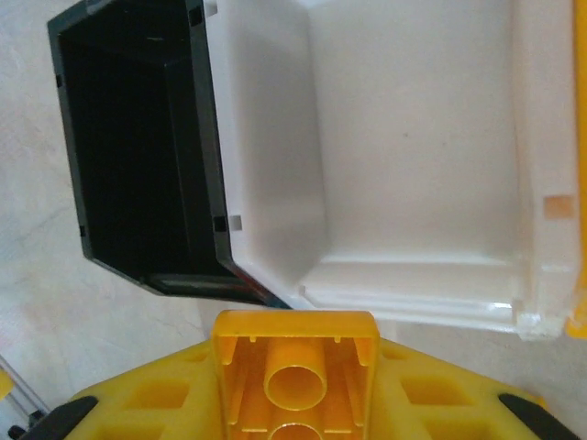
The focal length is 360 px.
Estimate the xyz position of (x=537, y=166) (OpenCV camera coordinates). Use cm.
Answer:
(6.8, -1.5, 9.8)

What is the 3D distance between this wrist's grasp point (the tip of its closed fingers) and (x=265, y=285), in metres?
0.08

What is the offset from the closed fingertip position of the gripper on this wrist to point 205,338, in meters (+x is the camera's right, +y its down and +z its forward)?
(-0.069, 0.060, 0.197)

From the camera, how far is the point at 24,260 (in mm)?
439

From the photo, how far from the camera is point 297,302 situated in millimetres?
185

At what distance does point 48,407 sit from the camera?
464 millimetres

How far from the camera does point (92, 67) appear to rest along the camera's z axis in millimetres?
219

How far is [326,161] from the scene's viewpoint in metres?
0.21

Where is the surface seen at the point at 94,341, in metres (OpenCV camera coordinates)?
(-0.208, 0.128, 0.381)

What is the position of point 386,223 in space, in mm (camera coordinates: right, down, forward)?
(54, 1, 198)

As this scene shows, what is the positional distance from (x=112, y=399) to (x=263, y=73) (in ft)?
0.48

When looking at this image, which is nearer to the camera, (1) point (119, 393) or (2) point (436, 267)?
(1) point (119, 393)

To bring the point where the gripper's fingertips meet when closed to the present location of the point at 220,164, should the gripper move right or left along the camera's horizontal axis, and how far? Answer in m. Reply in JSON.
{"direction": "left", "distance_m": 0.031}

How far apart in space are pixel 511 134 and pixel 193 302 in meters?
0.24

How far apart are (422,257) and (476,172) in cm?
5.0

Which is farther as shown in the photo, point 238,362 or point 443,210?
point 443,210

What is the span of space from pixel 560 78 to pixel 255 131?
109 mm

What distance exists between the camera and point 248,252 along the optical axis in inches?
6.12

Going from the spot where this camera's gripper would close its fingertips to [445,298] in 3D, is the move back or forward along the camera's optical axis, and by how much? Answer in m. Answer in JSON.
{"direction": "forward", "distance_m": 0.057}

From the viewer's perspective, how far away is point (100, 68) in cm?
22.4

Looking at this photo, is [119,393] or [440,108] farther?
[440,108]

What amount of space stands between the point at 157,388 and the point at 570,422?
19.7cm

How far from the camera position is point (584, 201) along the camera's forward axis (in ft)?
0.30

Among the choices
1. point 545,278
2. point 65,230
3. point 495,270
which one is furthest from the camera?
point 65,230

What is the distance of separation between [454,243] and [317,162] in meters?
0.09

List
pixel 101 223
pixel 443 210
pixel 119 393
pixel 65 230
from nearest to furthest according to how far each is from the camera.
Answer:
pixel 119 393, pixel 443 210, pixel 101 223, pixel 65 230

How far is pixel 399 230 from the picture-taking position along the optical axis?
0.20m
